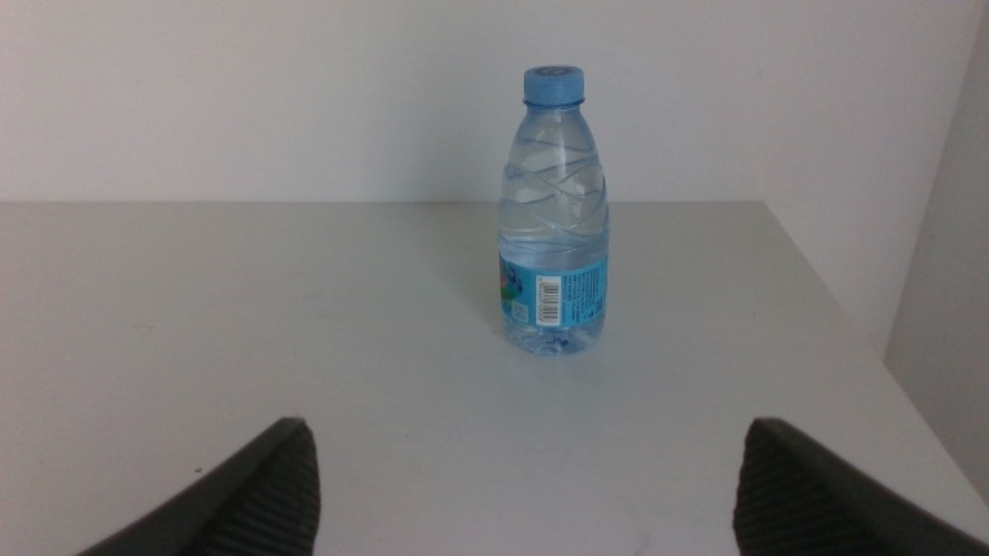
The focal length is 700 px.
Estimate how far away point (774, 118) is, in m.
0.573
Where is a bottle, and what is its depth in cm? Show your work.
Pixel: (553, 198)
Opposite edges: (553, 67), (553, 354)
Size in the image = 354 - 67 = 287 px
Physical size ≈ 16.0 cm
Depth = focal length * physical size / size in the image = 700 * 16.0 / 287 = 39.0 cm
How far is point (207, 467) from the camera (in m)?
0.344
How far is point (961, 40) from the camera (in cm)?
53.1
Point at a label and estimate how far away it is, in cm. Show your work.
Pixel: (550, 300)
Opposite edges: (501, 293), (605, 291)
Size in the image = sqrt((605 - 501)^2 + (293 - 291)^2) = 104 px
Physical size ≈ 5.9 cm
Depth = focal length * physical size / size in the image = 700 * 5.9 / 104 = 39.7 cm
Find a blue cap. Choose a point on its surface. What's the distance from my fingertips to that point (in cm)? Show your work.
Where the fingertips would meet: at (527, 469), depth ≈ 11.9 cm
Blue cap: at (553, 82), depth ≈ 34.7 cm
Forward = object depth - fingertip depth = 34.7 - 11.9 = 22.8 cm
Right of the fingertips ≈ 2.7 cm
Down from the fingertips ≈ -13.1 cm
Total distance = sqrt(forward^2 + right^2 + down^2) = sqrt(22.8^2 + 2.7^2 + (-13.1)^2) = 26.4 cm
